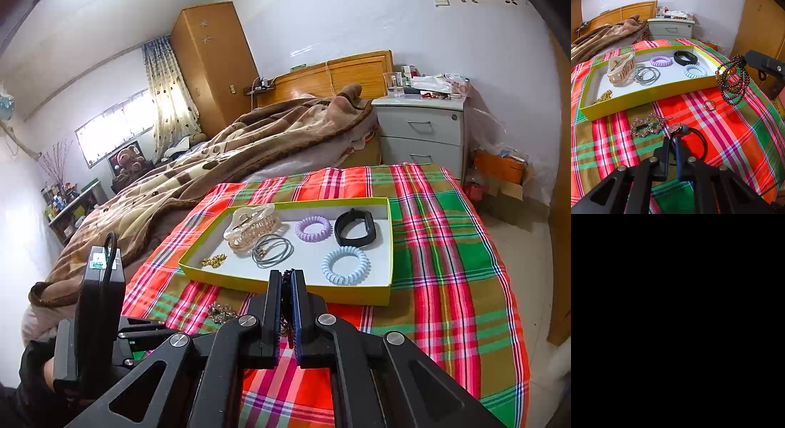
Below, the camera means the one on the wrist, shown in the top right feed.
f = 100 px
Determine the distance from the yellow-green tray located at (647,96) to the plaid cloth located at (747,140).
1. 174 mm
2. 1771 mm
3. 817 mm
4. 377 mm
1.
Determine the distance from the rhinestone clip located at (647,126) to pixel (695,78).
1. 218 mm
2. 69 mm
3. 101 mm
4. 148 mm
3.
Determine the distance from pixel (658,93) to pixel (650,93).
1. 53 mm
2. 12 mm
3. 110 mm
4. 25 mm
2.
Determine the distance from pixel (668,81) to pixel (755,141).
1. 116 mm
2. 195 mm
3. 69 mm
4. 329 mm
2.
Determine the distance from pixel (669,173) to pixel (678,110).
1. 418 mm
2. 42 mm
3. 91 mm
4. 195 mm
3.
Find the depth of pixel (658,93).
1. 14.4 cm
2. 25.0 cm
1.
